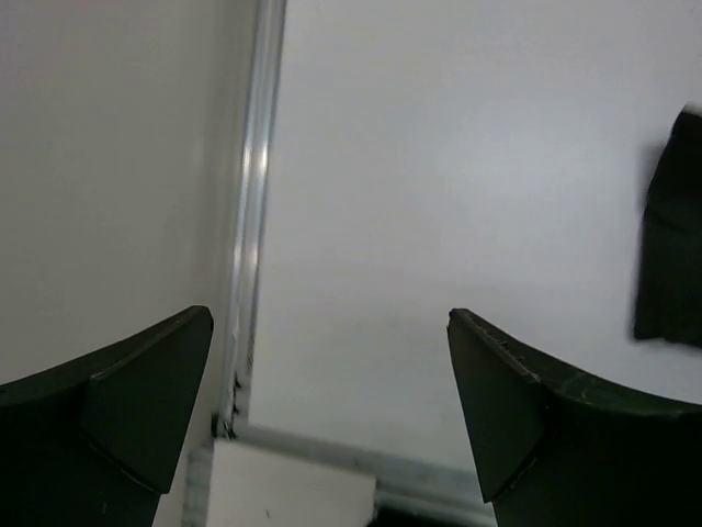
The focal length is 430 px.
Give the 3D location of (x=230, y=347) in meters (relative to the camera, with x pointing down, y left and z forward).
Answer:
(0.097, 0.136, 0.525)

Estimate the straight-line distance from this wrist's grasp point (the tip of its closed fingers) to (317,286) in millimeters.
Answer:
320

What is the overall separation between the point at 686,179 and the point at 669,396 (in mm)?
184

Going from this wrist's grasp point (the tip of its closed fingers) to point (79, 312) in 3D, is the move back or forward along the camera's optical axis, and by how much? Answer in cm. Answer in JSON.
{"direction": "forward", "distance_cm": 19.8}

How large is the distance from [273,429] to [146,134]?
33.3cm

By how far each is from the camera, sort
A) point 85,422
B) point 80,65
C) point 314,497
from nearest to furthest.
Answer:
point 85,422 → point 80,65 → point 314,497

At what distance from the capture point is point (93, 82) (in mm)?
342

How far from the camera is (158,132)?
1.356 feet

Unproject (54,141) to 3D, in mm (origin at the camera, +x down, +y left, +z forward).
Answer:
(-93, 213, 314)

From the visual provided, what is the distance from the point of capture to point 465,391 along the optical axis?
0.128 m

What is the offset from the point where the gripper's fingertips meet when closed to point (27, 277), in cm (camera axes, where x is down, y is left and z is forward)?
(-1.0, 21.9, 15.5)

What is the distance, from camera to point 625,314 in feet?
1.245

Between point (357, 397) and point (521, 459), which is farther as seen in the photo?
point (357, 397)

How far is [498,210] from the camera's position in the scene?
41.6 cm

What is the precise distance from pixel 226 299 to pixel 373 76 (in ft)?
1.008

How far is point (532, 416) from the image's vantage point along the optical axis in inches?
3.25

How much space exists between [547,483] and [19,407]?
8.8 centimetres

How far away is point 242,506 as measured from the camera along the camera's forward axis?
479mm

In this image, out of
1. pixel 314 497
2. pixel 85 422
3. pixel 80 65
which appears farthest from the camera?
pixel 314 497

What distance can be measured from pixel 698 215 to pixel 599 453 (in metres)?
0.398

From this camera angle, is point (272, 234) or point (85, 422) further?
point (272, 234)

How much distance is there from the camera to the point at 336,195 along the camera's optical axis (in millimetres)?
467

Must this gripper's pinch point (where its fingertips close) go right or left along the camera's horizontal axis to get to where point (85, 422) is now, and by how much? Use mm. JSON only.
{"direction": "left", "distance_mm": 43}

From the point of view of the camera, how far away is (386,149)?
1.484 feet

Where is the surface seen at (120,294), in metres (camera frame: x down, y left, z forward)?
(0.024, 0.201, 0.387)

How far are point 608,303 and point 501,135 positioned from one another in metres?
0.185

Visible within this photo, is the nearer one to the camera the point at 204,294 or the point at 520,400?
the point at 520,400
